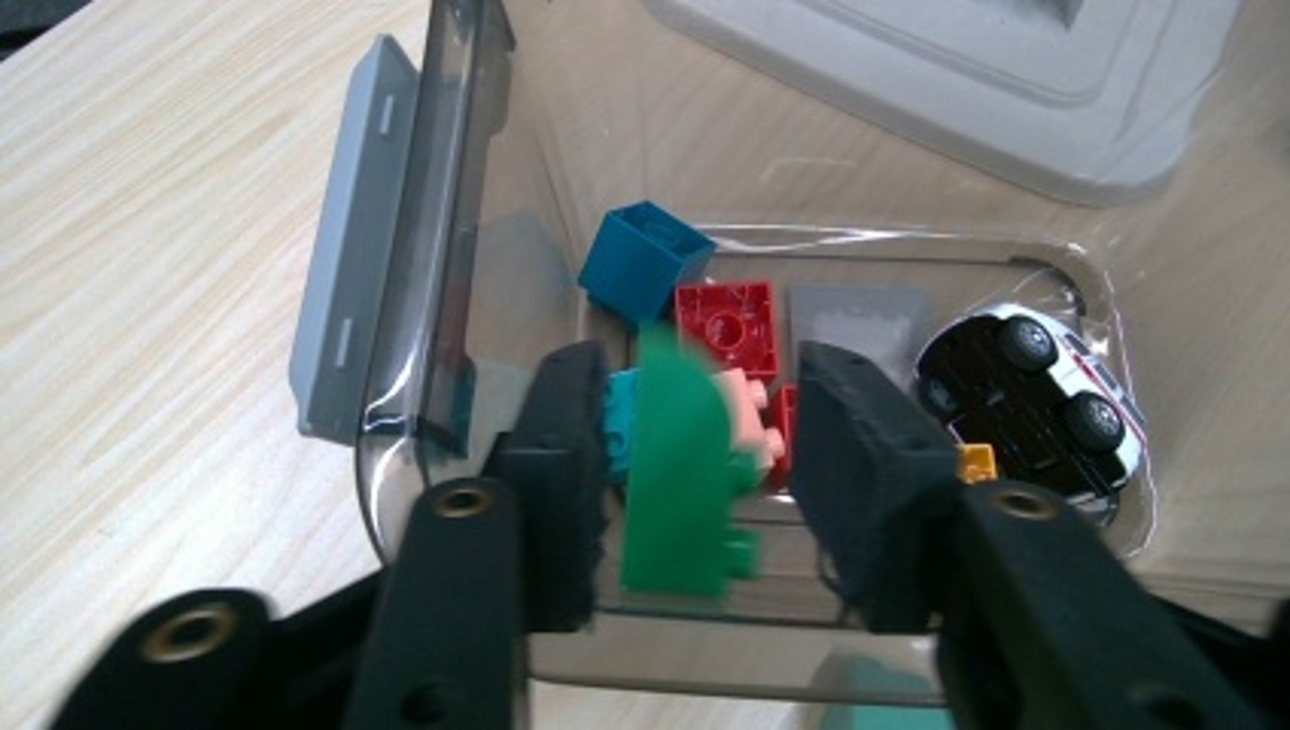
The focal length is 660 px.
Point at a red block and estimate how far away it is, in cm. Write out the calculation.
Pixel: (728, 326)
Edges: (684, 336), (775, 331)
Size in pixels = √((775 − 684)² + (336 − 331)²) = 91 px
True size ≈ 2.9 cm
Distance = focal length × true size ÷ size in pixels = 660 × 2.9 ÷ 91 = 21.0 cm
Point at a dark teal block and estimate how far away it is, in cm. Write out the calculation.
Pixel: (646, 263)
Edges: (612, 307), (671, 215)
Size in pixels = √((671 − 612)² + (307 − 215)²) = 109 px
True size ≈ 3.9 cm
Distance = focal length × true size ÷ size in pixels = 660 × 3.9 ÷ 109 = 23.6 cm
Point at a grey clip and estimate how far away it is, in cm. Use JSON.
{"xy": [351, 281], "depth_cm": 12.9}
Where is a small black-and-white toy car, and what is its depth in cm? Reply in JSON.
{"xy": [1029, 393], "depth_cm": 19.5}
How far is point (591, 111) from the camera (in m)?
0.275
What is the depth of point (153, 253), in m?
0.256
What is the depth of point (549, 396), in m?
0.090
